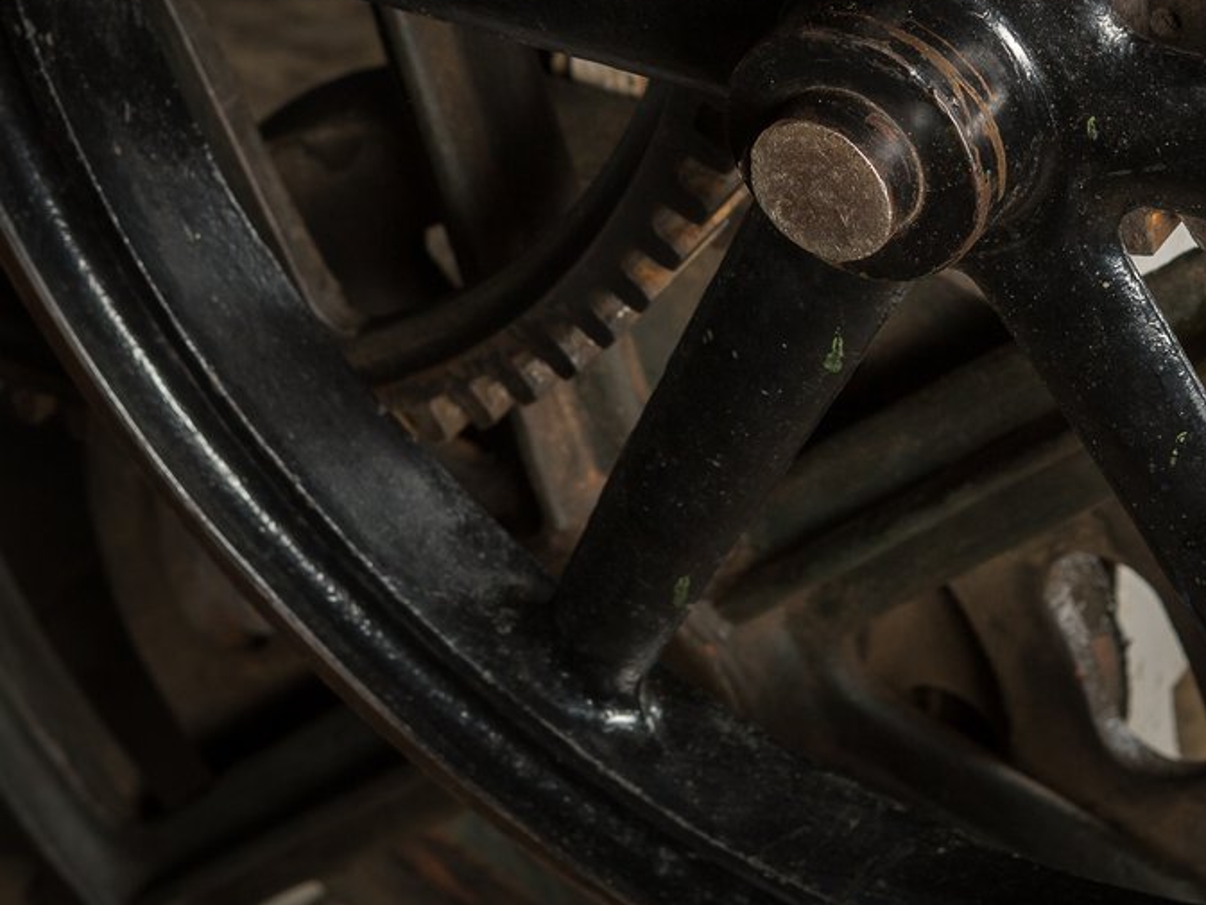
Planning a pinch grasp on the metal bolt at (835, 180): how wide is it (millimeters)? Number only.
41

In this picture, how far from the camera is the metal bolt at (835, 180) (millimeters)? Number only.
963

